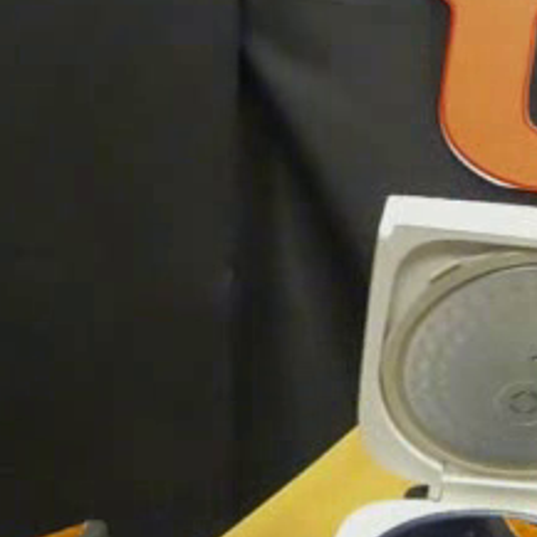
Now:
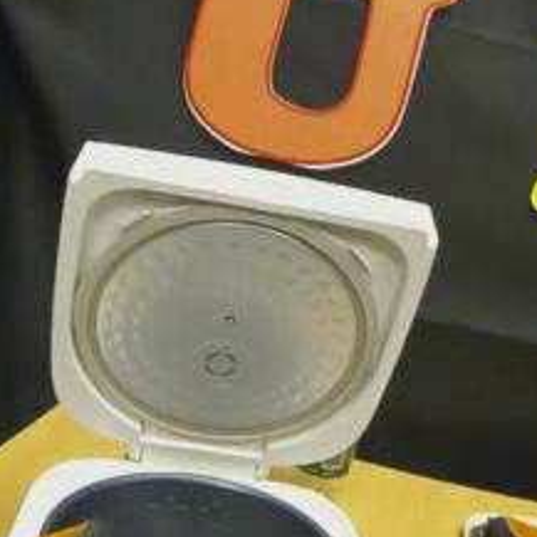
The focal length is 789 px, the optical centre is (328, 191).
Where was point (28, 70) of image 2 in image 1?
[285, 121]
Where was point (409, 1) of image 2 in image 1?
out of view
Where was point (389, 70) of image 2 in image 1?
out of view
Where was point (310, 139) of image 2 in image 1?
out of view
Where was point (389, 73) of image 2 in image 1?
out of view
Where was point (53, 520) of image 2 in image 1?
out of view
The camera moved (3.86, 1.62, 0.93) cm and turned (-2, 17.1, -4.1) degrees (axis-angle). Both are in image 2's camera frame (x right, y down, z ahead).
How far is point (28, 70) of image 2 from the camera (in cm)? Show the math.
Match in image 1: (285, 121)
Lens distortion: too large to triangulate
Depth by eye ≈ 88.3 cm
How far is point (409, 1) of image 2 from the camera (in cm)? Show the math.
Match in image 1: out of view, so can't triangulate
Depth by eye ≈ 86.6 cm
